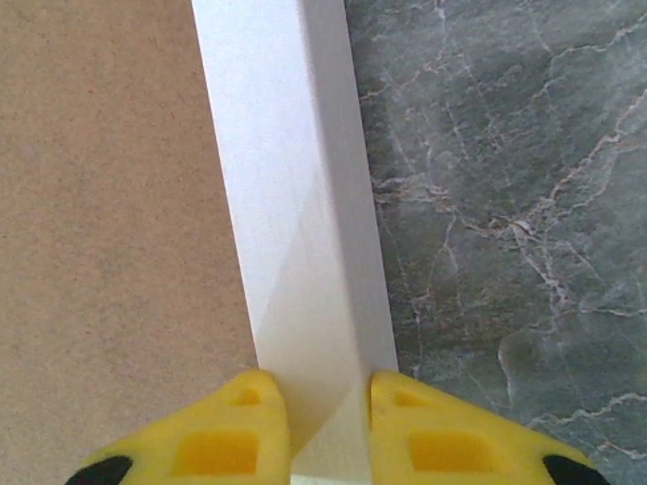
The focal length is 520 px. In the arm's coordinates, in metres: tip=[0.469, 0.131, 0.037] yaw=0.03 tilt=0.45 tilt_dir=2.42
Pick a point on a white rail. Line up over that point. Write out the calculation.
White rail: pixel (284, 130)
Spot straight below the gripper: (337, 399)
Gap right in the picture ≈ -0.007 m
Gap up in the picture ≈ 0.048 m
Picture right, in the arm's axes = (cos(yaw), sin(yaw)) = (cos(0.03), sin(0.03)) = (1.000, 0.030)
Picture up, in the arm's axes = (-sin(yaw), cos(yaw)) = (-0.030, 1.000)
Move = gap right × picture right + gap up × picture up = -0.007 × (1.000, 0.030) + 0.048 × (-0.030, 1.000) = (-0.008, 0.048) m
Target = tip + move = (0.469, 0.131) + (-0.008, 0.048) = (0.461, 0.179) m
Distance to move = √((-0.008)² + 0.048²) = 0.049 m
Already lined up (within 0.02 m)? 0.049 ≥ 0.02, so no
